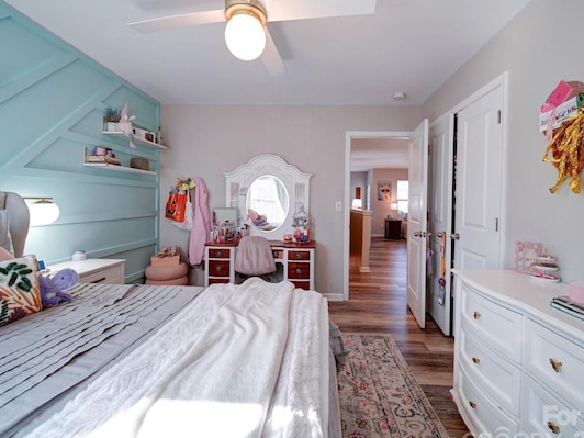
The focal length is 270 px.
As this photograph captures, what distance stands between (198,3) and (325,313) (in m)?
2.05

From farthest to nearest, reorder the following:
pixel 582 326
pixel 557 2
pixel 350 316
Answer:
1. pixel 350 316
2. pixel 557 2
3. pixel 582 326

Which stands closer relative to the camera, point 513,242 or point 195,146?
point 513,242

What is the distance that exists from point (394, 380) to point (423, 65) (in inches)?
102

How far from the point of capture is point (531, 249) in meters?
1.54

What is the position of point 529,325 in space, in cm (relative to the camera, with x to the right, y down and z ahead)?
(98, 44, 110)

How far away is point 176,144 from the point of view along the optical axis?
3582 mm

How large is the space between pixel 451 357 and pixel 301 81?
2.90 meters

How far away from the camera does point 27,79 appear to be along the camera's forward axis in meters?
1.98

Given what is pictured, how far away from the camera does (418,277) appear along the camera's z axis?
2.78m

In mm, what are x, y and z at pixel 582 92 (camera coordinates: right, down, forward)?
(1380, -600, 1195)

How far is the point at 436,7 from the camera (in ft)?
5.27

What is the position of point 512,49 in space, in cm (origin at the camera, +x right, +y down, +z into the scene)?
(146, -112, 168)

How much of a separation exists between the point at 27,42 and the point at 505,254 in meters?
3.63

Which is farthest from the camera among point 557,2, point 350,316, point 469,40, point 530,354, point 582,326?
point 350,316

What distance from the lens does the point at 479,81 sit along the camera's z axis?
80.8 inches

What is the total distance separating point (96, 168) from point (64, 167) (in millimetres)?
323

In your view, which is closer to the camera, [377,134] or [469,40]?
[469,40]

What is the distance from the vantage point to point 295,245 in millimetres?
3260

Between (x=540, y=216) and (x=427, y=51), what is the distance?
152cm

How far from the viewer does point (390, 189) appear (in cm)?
948

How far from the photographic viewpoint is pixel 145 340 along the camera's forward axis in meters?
1.14

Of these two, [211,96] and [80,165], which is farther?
[211,96]
